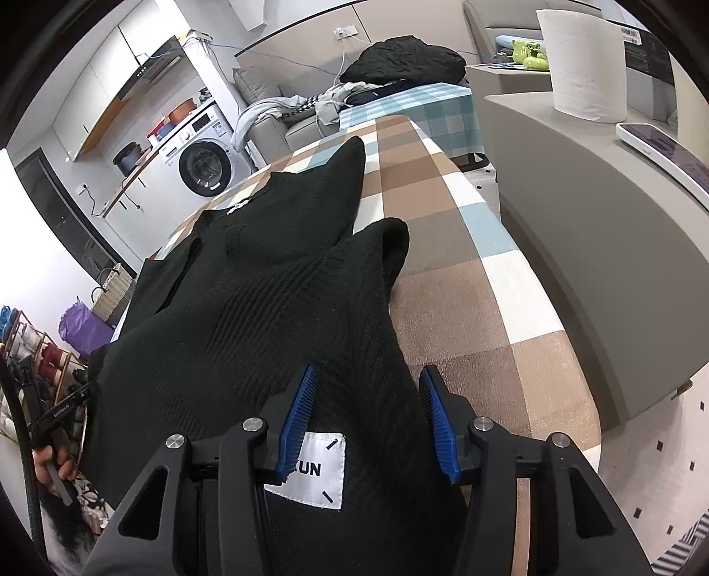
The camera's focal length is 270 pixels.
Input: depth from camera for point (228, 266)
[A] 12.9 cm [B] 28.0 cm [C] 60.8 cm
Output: B
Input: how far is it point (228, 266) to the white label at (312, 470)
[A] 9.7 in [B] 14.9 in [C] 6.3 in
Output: A
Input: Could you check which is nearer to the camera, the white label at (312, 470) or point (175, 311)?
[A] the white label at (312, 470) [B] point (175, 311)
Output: A
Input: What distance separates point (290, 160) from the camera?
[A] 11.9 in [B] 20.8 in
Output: B
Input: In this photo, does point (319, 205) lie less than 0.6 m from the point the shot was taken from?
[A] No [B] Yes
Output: B
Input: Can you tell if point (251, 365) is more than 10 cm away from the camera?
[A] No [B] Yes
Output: B
